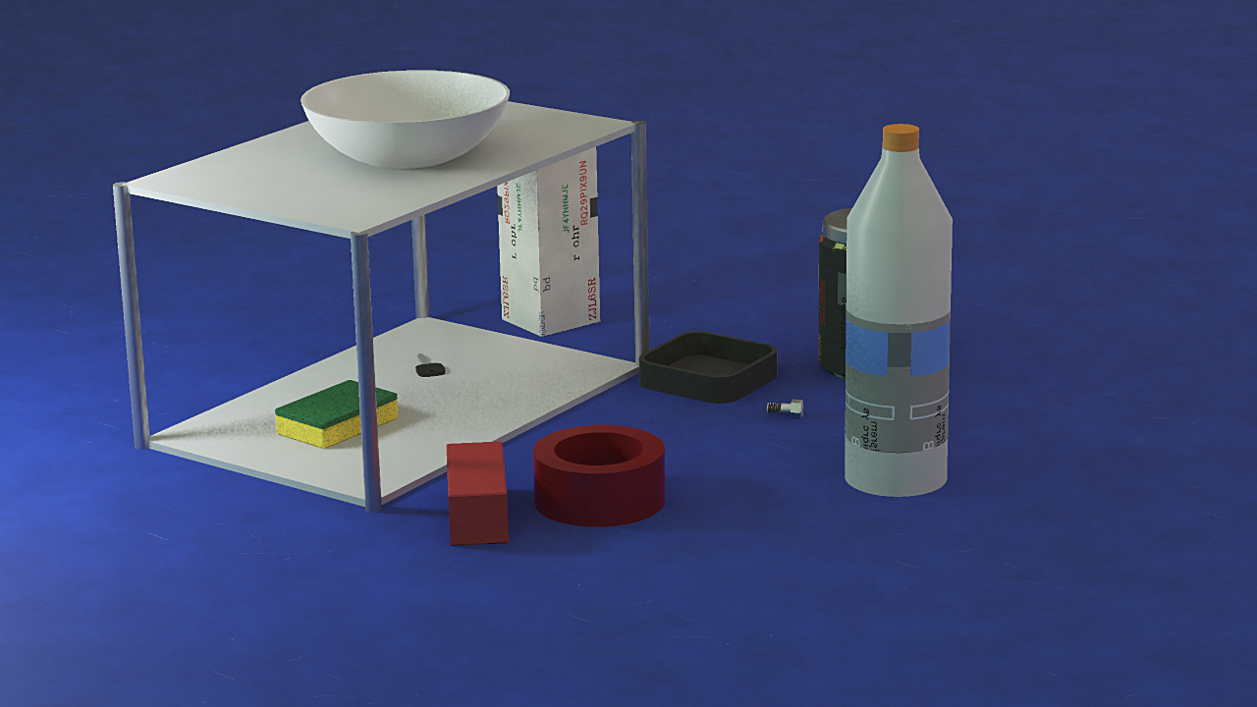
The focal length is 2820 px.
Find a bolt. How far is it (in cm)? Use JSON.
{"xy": [788, 408], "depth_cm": 256.7}
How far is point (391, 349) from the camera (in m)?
2.75
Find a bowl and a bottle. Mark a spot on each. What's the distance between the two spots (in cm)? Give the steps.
Bowl: pixel (406, 105), depth ≈ 258.2 cm
Bottle: pixel (898, 326), depth ≈ 234.1 cm
Offset in the image plane ≈ 47.4 cm
Depth offset = 258.2 - 234.1 = 24.1 cm
Total distance = √(offset in the image plane² + depth offset²) = √(47.4² + 24.1²) = 53.2 cm
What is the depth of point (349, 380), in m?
2.60
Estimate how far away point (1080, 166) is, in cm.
333.2
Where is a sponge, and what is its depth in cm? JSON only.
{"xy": [331, 414], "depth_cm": 251.2}
